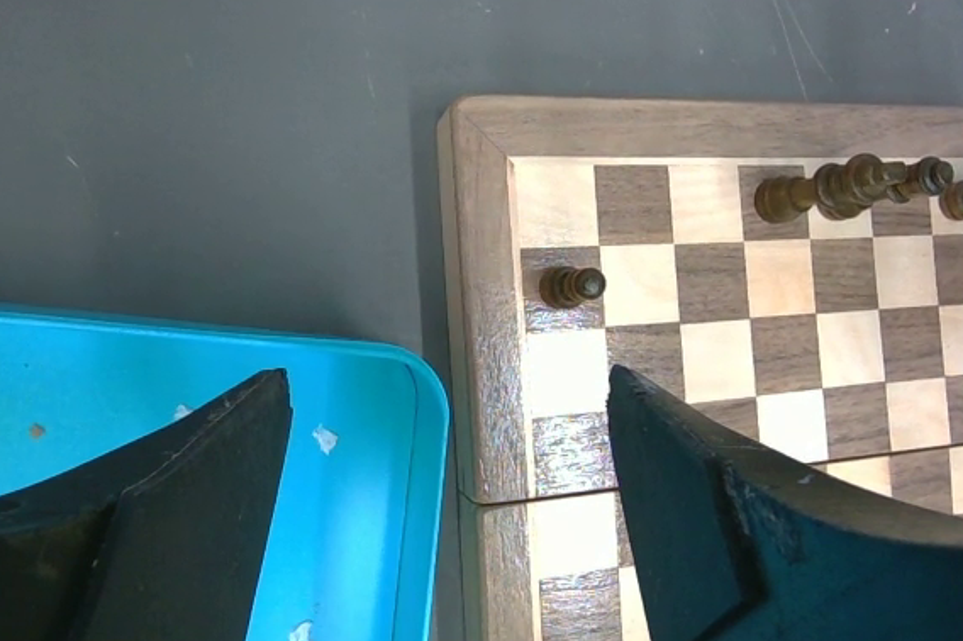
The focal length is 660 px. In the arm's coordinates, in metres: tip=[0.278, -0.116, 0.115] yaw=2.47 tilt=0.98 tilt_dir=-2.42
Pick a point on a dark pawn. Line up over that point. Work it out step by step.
Dark pawn: pixel (565, 287)
Going straight down, the gripper lands at: (383, 376)
Offset right in the picture ≈ 0.055 m
Offset up in the picture ≈ 0.030 m
Picture right, in the arm's axes = (cos(yaw), sin(yaw)) = (cos(2.47), sin(2.47)) = (-0.783, 0.622)
Picture up, in the arm's axes = (-sin(yaw), cos(yaw)) = (-0.622, -0.783)
Move = offset right × picture right + offset up × picture up = 0.055 × (-0.783, 0.622) + 0.030 × (-0.622, -0.783) = (-0.062, 0.011) m
Goal = tip + move = (0.278, -0.116) + (-0.062, 0.011) = (0.216, -0.105) m
Distance to move = √((-0.062)² + 0.011²) = 0.063 m
Lined up to begin with (within 0.02 m)? 0.063 ≥ 0.02, so no
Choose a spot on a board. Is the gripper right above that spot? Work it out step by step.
Board: pixel (818, 334)
Going straight down, the gripper lands at: (383, 376)
Offset right in the picture ≈ 0.170 m
Offset up in the picture ≈ 0.015 m
Picture right, in the arm's axes = (cos(yaw), sin(yaw)) = (cos(2.47), sin(2.47)) = (-0.783, 0.622)
Picture up, in the arm's axes = (-sin(yaw), cos(yaw)) = (-0.622, -0.783)
Move = offset right × picture right + offset up × picture up = 0.170 × (-0.783, 0.622) + 0.015 × (-0.622, -0.783) = (-0.142, 0.094) m
Goal = tip + move = (0.278, -0.116) + (-0.142, 0.094) = (0.136, -0.022) m
Distance to move = √((-0.142)² + 0.094²) = 0.170 m
Lined up (within 0.02 m)? 0.170 ≥ 0.02, so no
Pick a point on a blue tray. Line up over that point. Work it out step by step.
Blue tray: pixel (9, 397)
Going straight down, the gripper lands at: (383, 376)
Offset right in the picture ≈ -0.124 m
Offset up in the picture ≈ -0.006 m
Picture right, in the arm's axes = (cos(yaw), sin(yaw)) = (cos(2.47), sin(2.47)) = (-0.783, 0.622)
Picture up, in the arm's axes = (-sin(yaw), cos(yaw)) = (-0.622, -0.783)
Move = offset right × picture right + offset up × picture up = -0.124 × (-0.783, 0.622) + (-0.006) × (-0.622, -0.783) = (0.101, -0.072) m
Goal = tip + move = (0.278, -0.116) + (0.101, -0.072) = (0.379, -0.188) m
Distance to move = √(0.101² + (-0.072)²) = 0.124 m
Lined up to begin with (within 0.02 m)? 0.124 ≥ 0.02, so no
